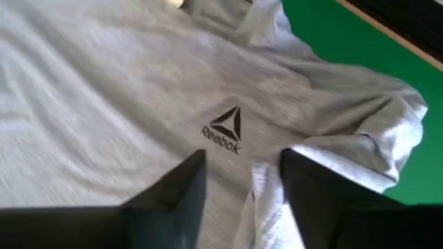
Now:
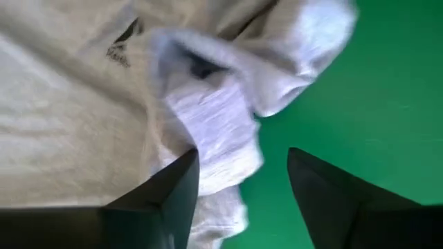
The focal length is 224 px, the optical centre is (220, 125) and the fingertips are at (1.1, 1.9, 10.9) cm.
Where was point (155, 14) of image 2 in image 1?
[256, 108]
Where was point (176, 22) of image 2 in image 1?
[276, 119]
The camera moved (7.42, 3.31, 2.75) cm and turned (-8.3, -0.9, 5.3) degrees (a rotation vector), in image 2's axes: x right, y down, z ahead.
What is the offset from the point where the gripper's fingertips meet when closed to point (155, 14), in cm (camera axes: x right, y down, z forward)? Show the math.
Same point in image 1: (256, 108)
Lens distortion: small
Without the rotation = (256, 108) rotated by (8.3, 0.9, -5.3) degrees = (257, 71)
Shift in x = 257 − 155 = 102 px
Pixels from centre = 257 − 220 = 37 px
Depth = (focal length × move right − pixels from centre × move ahead) / shift = (224 × 7.42 − 37 × 2.75) / 102 = (1662.08 − 101.75) / 102 = 1560.33 / 102 = 15.3 cm
Right of the camera = (x − centre x) × depth / focal length = (155 − 220) × 15.3 / 224 = -4.4 cm
Down from the camera = (y − centre y) × depth / focal length = (14 − 125) × 15.3 / 224 = -7.6 cm
From the fingertips = (right, down, depth) − fingertips = (-4.4, -7.6, 15.3) − (1.1, 1.9, 10.9) = (-5.5, -9.5, 4.4) cm
Between the fingers? no
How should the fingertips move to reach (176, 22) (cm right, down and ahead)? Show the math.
Same point in image 1: (276, 119)
Lens distortion: small
Without the rotation = (276, 119) rotated by (8.3, 0.9, -5.3) degrees = (278, 81)
Shift in x = 278 − 176 = 102 px
Pixels from centre = 278 − 220 = 58 px
Depth = (focal length × move right − pixels from centre × move ahead) / shift = (224 × 7.42 − 58 × 2.75) / 102 = (1662.08 − 159.5) / 102 = 1502.58 / 102 = 14.7 cm
Right of the camera = (x − centre x) × depth / focal length = (176 − 220) × 14.7 / 224 = -2.9 cm
Down from the camera = (y − centre y) × depth / focal length = (22 − 125) × 14.7 / 224 = -6.8 cm
From the fingertips = (right, down, depth) − fingertips = (-2.9, -6.8, 14.7) − (1.1, 1.9, 10.9) = (-4.0, -8.7, 3.8) cm
Between the fingers? no
